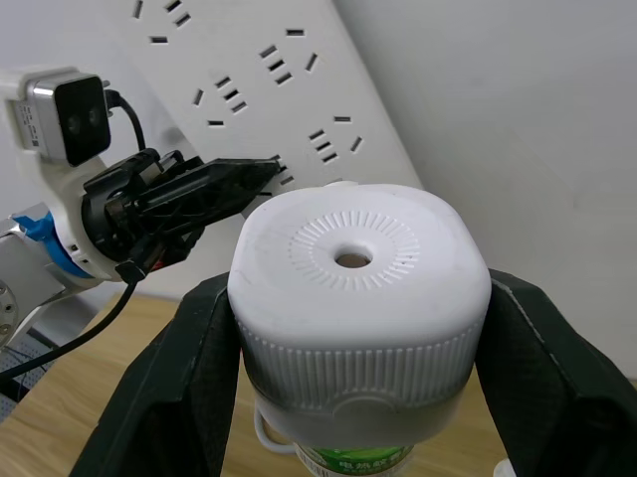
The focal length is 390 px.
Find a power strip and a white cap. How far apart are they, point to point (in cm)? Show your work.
Power strip: at (257, 79), depth ≈ 18.7 cm
White cap: at (359, 353), depth ≈ 6.8 cm
Offset across the image ≈ 10.5 cm
Depth offset = 18.7 - 6.8 = 11.9 cm
Distance = sqrt(offset across the image^2 + depth offset^2) = sqrt(10.5^2 + 11.9^2) = 15.9 cm
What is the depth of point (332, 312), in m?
0.071
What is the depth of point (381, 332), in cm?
6.8
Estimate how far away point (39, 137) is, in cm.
17.5
